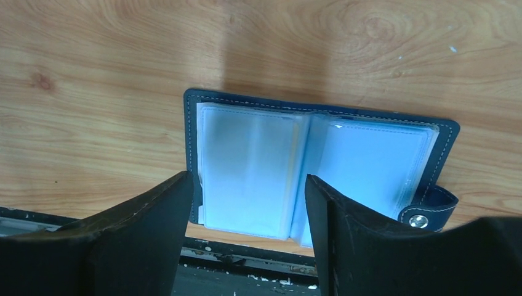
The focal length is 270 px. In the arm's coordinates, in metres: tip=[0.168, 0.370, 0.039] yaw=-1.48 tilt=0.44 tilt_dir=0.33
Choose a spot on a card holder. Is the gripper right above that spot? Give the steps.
Card holder: pixel (261, 141)
Where the gripper would land: (252, 162)
Error right in the image: about 0.005 m
Error up in the image: about 0.015 m
Image right, in the arm's axes = (cos(yaw), sin(yaw)) = (cos(-1.48), sin(-1.48)) = (0.091, -0.996)
Image up, in the arm's axes = (-sin(yaw), cos(yaw)) = (0.996, 0.091)
Move = error right * image right + error up * image up = 0.005 * (0.091, -0.996) + 0.015 * (0.996, 0.091) = (0.015, -0.004) m
New position = tip + move = (0.168, 0.370) + (0.015, -0.004) = (0.183, 0.366) m
Length of the move = sqrt(0.015^2 + (-0.004)^2) = 0.016 m
Lined up (within 0.02 m)? 0.016 < 0.02, so yes
